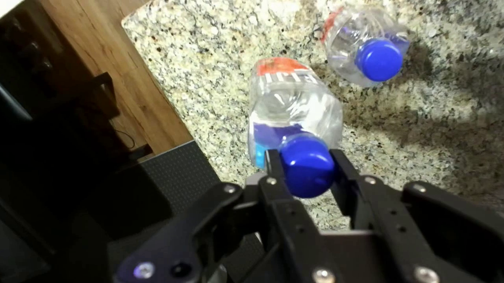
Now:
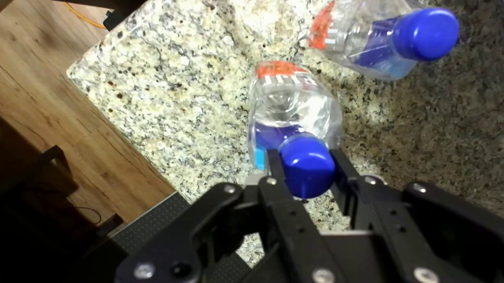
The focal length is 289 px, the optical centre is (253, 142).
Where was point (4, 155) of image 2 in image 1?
[63, 72]
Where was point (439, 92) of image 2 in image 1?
[433, 101]
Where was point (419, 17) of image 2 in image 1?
[372, 46]
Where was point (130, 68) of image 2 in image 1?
[170, 28]
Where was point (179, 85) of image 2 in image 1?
[207, 50]
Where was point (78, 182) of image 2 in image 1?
[120, 109]
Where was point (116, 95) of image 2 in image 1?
[156, 48]
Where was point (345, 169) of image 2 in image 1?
on the gripper
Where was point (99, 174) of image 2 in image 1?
[138, 106]
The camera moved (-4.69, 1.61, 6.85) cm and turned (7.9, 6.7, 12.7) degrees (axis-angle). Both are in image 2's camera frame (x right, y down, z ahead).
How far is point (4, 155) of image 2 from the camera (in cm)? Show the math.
Match in image 1: (63, 72)
Lens distortion: small
Without the rotation = (63, 72) rotated by (-7.9, -6.7, -12.7) degrees = (6, 159)
Shift in y = 159 − 155 = 4 px, too small to triangulate
Depth ≈ 120.2 cm
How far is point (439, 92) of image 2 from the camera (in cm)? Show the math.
Match in image 1: (433, 101)
Lens distortion: small
Without the rotation = (433, 101) rotated by (-7.9, -6.7, -12.7) degrees = (379, 110)
Shift in x = 379 − 439 = -60 px
Pixels from centre = 379 − 253 = 126 px
Depth = (focal length × move right − pixels from centre × move ahead) ÷ shift = (289 × (-4.69) − 126 × 6.85) ÷ (-60) = (-1355.41 − 863.1) ÷ (-60) = -2218.51 ÷ (-60) = 37.0 cm
